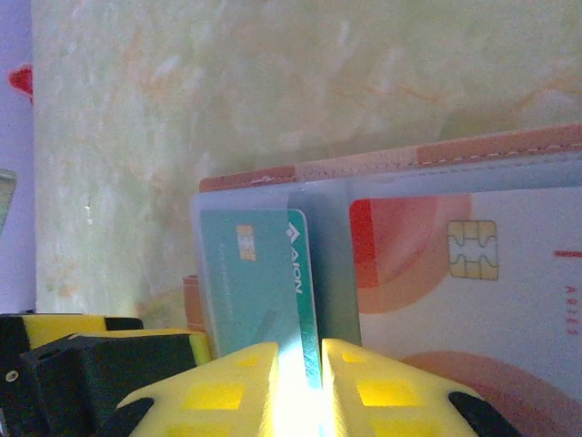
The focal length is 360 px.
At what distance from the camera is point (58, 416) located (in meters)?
0.10

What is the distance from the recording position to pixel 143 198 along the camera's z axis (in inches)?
8.00

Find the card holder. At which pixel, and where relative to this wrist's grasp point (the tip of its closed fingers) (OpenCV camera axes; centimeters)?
(364, 164), offset (1.8, -5.2, 0.6)

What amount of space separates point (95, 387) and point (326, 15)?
5.22 inches

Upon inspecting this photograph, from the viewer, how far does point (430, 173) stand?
0.08 meters

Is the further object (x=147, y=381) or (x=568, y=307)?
(x=147, y=381)

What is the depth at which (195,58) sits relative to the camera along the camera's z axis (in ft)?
0.52

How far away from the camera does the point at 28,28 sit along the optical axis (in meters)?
0.45

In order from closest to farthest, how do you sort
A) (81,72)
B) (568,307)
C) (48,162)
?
(568,307), (81,72), (48,162)

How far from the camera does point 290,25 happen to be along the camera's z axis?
119mm

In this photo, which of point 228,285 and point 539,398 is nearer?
point 539,398

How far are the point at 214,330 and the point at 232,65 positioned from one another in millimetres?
102

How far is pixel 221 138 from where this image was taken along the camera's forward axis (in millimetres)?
149

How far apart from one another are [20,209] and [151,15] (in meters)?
0.43

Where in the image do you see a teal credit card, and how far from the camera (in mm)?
(255,273), 108 mm

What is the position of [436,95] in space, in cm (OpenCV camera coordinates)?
(3.5, -3.1, 8.7)

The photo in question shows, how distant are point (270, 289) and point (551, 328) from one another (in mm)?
67

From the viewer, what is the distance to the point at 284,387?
0.10 m

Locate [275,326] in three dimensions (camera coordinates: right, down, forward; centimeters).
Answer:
(-0.5, 3.2, 10.5)
